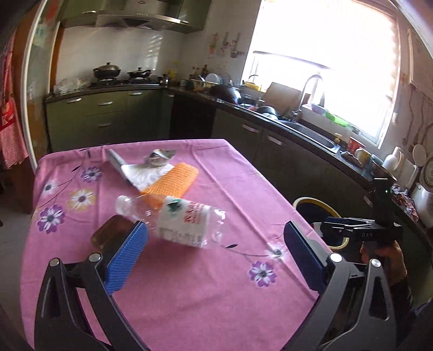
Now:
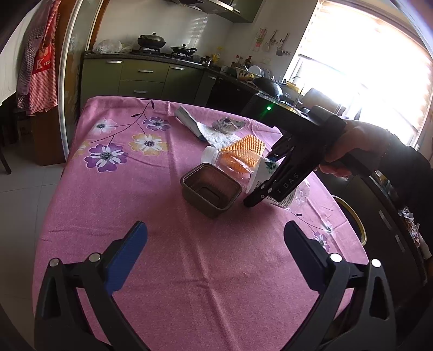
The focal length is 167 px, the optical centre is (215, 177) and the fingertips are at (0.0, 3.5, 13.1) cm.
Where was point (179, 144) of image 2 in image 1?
[106, 193]
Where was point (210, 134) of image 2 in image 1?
[137, 174]
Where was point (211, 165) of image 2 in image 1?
[122, 216]
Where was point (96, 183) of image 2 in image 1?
[44, 243]
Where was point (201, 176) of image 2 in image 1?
[115, 228]
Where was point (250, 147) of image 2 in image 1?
[173, 181]
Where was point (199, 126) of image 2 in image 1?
[125, 169]
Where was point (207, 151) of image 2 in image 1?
[118, 202]
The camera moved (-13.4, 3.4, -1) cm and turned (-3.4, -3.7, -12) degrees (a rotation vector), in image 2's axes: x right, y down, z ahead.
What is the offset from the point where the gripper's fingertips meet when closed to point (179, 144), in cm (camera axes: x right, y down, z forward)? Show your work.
Match in image 1: (106, 193)
Lens distortion: too large to triangulate
Depth by eye ≈ 31.0 cm
Right of the camera ≈ -6.9 cm
Down from the camera ≈ -6.2 cm
From the fingertips = (right, down, depth) − fingertips = (-6.9, -6.2, 31.0) − (0.0, 3.5, 13.1) = (-6.9, -9.7, 17.9) cm
Between the fingers? no
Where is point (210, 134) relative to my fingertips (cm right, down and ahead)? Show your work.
Match in image 1: (137, 174)
Lens distortion: too large to triangulate
Depth by eye ≈ 36.2 cm
Right of the camera = (x − centre x) × depth / focal length = (210 − 215) × 36.2 / 167 = -1.1 cm
Down from the camera = (y − centre y) × depth / focal length = (134 − 177) × 36.2 / 167 = -9.3 cm
From the fingertips = (right, down, depth) − fingertips = (-1.1, -9.3, 36.2) − (0.0, 3.5, 13.1) = (-1.1, -12.8, 23.1) cm
Between the fingers? no
